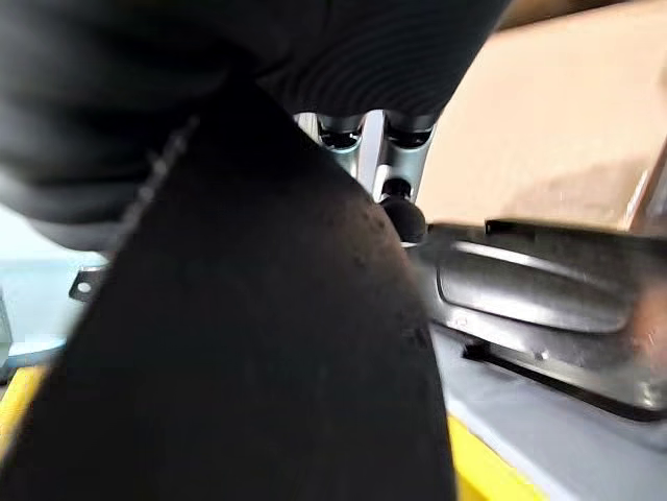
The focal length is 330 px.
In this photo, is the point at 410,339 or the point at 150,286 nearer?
the point at 150,286

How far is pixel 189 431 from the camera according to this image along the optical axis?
0.131 feet

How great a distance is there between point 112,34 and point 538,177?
33.3 centimetres

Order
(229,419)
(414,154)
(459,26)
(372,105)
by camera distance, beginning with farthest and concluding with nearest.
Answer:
(414,154) → (372,105) → (459,26) → (229,419)

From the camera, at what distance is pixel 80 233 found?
0.069 metres

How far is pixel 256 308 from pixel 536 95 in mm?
343

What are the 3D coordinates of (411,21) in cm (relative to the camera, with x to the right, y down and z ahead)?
(1.7, -4.4, 6.0)

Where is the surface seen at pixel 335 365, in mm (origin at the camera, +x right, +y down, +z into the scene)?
(3, 16, 54)

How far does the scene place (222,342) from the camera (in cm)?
4.6

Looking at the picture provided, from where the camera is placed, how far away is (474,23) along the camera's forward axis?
0.064 meters

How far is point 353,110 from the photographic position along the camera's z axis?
0.273 ft

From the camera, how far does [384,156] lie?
13.1 cm

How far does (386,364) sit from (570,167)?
0.987ft

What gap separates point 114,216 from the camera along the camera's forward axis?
67 mm

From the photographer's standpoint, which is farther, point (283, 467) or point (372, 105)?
point (372, 105)

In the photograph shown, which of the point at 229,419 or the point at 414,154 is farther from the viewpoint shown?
the point at 414,154

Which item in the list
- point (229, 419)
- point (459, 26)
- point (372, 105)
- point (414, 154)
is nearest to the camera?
point (229, 419)

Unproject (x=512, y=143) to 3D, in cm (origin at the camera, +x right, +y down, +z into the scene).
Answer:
(17.9, -11.3, 30.4)

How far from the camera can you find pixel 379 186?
140 mm

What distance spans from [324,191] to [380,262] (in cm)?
1.9

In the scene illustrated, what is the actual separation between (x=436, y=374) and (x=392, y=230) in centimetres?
3.4

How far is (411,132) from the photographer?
4.42 inches

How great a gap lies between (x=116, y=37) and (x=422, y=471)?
7.8 cm
